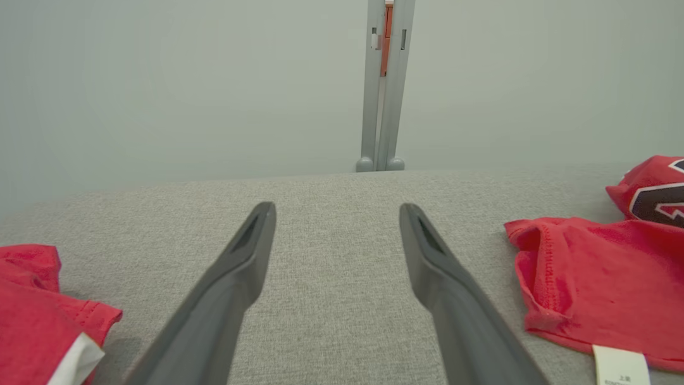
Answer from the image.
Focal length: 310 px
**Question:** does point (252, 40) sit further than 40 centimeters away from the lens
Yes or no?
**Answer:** Yes

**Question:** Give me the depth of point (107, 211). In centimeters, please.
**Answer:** 30.1 centimeters

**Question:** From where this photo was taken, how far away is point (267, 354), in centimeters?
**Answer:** 17.4 centimeters

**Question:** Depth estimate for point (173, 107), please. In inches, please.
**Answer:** 23.3 inches

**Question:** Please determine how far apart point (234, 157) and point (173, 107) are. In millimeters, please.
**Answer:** 152 millimeters

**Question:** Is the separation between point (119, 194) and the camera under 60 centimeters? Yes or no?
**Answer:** Yes

